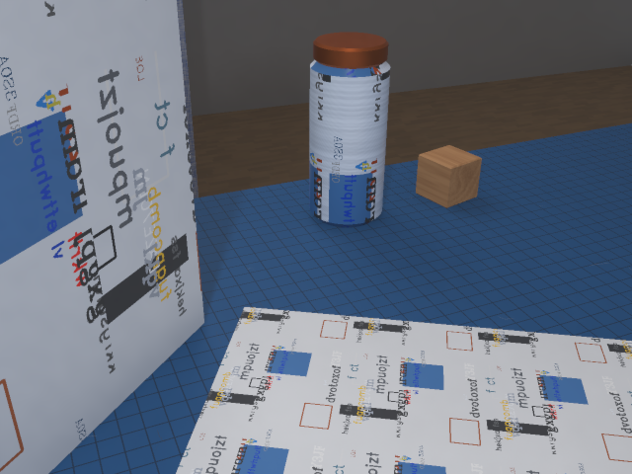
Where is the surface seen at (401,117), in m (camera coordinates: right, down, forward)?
(0.353, -0.496, 2.880)

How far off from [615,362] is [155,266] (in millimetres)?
281

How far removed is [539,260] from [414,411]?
203 millimetres

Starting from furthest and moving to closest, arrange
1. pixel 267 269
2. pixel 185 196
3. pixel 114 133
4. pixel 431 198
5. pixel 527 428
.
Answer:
1. pixel 431 198
2. pixel 267 269
3. pixel 185 196
4. pixel 527 428
5. pixel 114 133

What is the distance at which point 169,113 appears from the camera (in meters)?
0.374

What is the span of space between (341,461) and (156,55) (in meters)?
0.227

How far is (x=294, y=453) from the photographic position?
0.359 metres

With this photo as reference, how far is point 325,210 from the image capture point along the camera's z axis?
569 mm

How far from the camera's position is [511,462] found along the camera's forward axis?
0.354 metres

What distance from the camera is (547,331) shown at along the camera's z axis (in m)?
0.453

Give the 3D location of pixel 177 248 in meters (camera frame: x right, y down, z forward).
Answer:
(-0.081, 0.007, 0.409)

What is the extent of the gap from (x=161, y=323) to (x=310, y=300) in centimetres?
11.3

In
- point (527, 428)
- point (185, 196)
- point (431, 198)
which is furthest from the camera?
point (431, 198)

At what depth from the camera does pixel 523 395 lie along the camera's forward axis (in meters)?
0.399

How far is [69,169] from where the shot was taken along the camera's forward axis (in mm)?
315

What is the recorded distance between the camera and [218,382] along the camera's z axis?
40.7cm

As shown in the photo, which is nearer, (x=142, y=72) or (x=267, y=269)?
(x=142, y=72)

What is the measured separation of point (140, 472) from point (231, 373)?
0.276ft

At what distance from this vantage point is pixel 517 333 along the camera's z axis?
17.74 inches

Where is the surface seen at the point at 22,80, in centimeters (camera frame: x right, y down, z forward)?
(-11.8, -6.3, 28.0)

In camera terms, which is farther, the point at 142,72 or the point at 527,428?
the point at 527,428

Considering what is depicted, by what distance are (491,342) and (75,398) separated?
0.250m

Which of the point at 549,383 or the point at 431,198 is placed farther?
the point at 431,198
